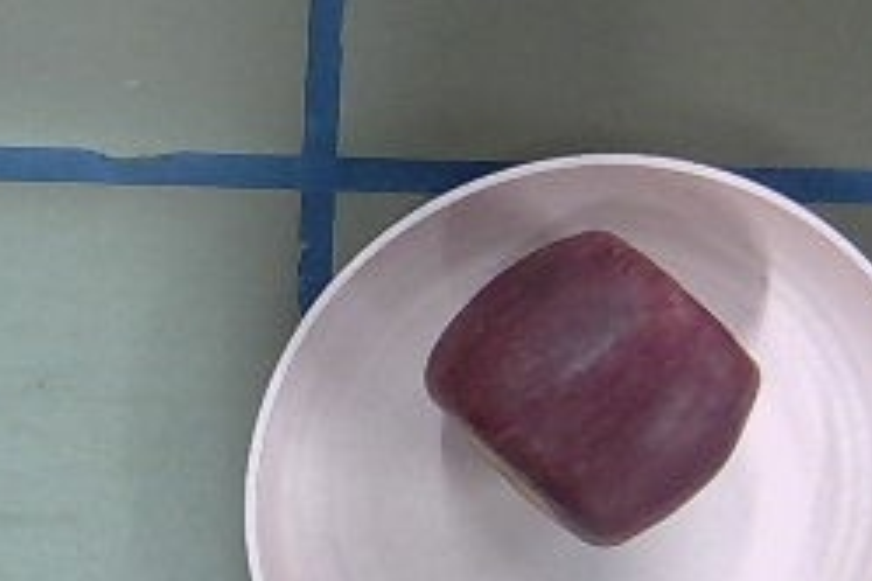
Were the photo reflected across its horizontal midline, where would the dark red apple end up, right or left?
right
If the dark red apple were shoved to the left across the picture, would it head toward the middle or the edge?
the middle
